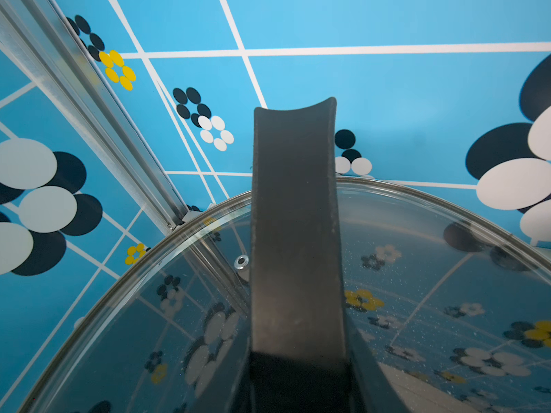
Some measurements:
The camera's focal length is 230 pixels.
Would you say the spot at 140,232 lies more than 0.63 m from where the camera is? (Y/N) N
